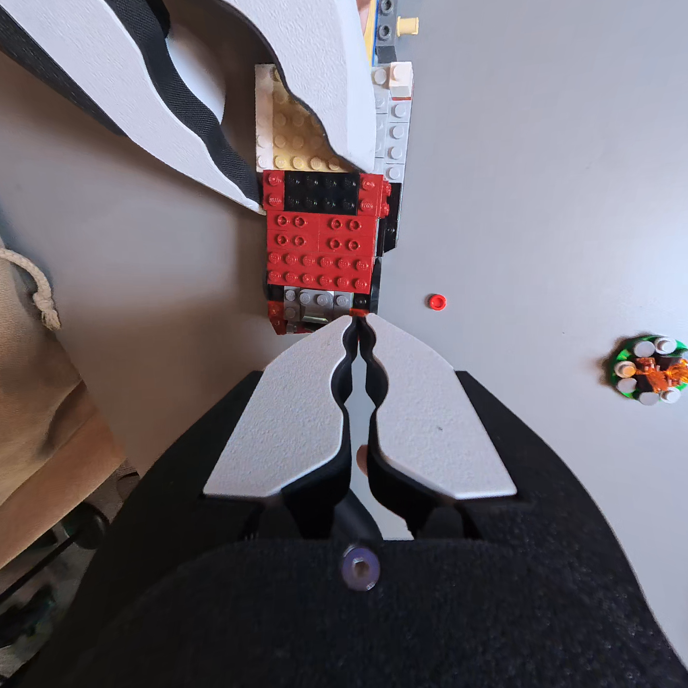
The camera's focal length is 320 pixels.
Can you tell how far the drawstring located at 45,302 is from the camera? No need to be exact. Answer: Its depth is about 214 millimeters.
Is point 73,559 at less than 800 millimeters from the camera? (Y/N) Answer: N.
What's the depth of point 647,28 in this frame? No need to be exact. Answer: Roughly 115 millimeters from the viewpoint.
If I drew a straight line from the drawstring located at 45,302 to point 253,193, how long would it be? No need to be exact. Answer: 171 millimeters
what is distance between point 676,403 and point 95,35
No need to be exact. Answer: Around 259 millimeters, point to point.
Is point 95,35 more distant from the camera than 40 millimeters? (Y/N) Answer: Y.
